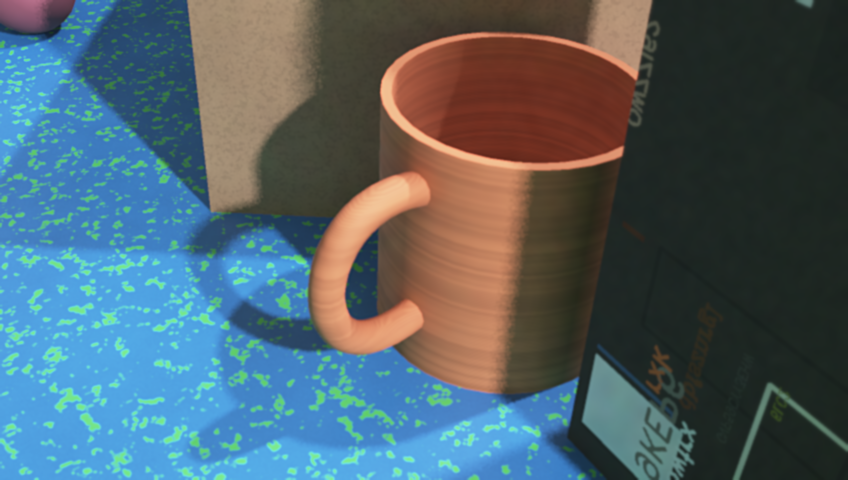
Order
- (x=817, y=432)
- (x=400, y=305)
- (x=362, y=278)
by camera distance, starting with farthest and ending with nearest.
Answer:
(x=362, y=278), (x=400, y=305), (x=817, y=432)

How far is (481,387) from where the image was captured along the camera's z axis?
29.4cm

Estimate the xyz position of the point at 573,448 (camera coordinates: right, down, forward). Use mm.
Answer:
(43, 59, 279)

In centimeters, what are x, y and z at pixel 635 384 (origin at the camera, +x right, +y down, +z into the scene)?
(5.3, 3.6, 24.5)

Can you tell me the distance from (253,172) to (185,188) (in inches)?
1.48

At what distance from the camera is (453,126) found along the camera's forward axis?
12.65 inches

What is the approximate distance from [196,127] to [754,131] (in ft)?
0.898

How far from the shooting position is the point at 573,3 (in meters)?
0.309

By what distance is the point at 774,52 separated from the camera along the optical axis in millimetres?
178

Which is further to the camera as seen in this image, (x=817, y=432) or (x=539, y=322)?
(x=539, y=322)

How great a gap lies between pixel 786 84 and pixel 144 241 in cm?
23.8

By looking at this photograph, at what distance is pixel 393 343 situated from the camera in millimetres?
284

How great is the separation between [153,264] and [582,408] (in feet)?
0.515

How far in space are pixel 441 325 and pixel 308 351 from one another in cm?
4.7

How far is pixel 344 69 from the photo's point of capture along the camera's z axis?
32.5 centimetres

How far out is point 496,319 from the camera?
0.277m

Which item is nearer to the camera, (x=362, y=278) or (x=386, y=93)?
(x=386, y=93)

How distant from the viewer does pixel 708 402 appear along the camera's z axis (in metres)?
0.223

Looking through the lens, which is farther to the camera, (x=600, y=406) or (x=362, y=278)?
(x=362, y=278)

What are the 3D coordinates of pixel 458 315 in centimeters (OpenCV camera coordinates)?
(1.0, 2.2, 28.0)

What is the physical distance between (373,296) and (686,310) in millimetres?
132

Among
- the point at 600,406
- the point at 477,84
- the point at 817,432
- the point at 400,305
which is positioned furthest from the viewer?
the point at 477,84

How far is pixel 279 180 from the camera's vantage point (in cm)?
35.3
